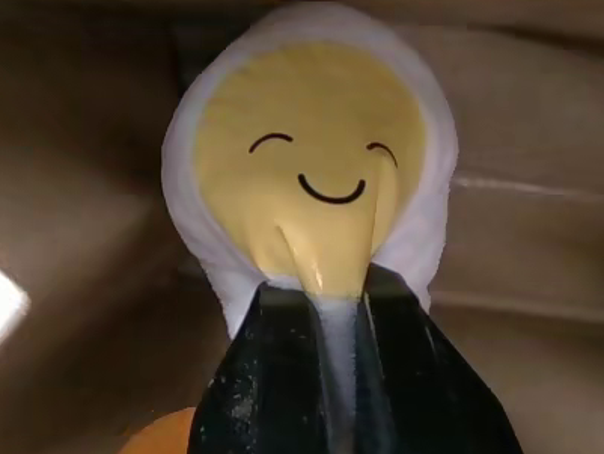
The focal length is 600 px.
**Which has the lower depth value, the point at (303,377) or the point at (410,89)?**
The point at (303,377)

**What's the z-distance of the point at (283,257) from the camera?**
8.7 cm

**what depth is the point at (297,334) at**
7.5 cm

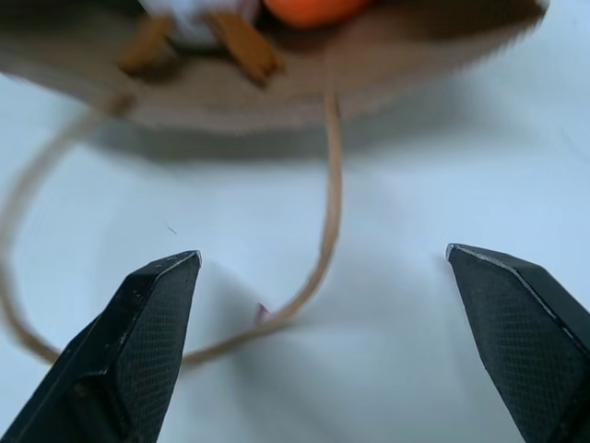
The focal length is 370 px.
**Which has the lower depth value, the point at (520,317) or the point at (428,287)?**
The point at (520,317)

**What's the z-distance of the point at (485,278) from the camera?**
8.4 cm

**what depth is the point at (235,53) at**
13.1 cm

